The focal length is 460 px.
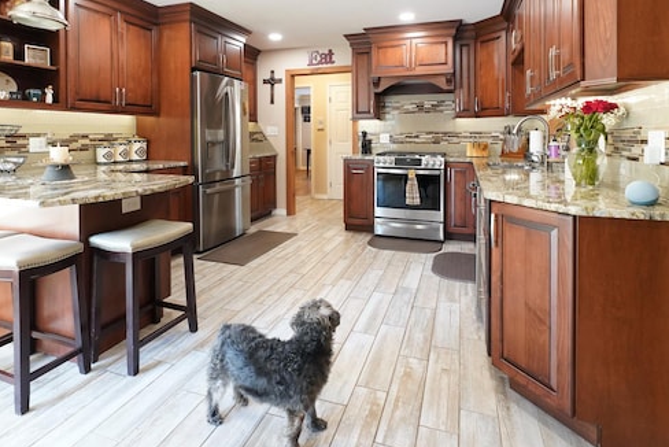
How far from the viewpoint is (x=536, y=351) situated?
6.18ft

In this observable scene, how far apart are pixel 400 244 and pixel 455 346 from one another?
2.53 m

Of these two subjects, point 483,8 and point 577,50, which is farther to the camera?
point 483,8

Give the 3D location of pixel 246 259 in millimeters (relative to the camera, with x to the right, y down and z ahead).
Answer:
(-841, 342, 4314)

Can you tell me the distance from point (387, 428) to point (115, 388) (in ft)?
3.95

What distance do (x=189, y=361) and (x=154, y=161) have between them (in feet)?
8.99

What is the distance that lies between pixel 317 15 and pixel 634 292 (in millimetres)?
4093

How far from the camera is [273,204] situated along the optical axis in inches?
264

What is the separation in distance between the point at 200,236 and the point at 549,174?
3.08 metres

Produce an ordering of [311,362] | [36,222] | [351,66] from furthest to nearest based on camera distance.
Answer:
[351,66], [36,222], [311,362]

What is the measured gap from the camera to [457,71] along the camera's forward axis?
539 centimetres

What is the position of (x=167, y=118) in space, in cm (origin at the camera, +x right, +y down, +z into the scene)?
(-165, -103, 443)

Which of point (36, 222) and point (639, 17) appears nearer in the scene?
point (639, 17)

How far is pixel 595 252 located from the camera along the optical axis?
1.65 m

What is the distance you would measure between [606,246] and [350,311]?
1.72 metres

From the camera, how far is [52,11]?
227 cm

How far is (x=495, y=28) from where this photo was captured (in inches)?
199

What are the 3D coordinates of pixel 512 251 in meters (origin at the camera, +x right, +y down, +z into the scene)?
(0.74, 0.12, 2.01)

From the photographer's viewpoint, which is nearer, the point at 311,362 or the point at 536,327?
the point at 311,362

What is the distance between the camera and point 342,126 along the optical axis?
8184 millimetres

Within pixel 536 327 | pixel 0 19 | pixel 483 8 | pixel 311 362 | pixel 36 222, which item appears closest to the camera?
pixel 311 362

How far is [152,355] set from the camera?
2.35 metres

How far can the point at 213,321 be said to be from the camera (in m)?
2.83
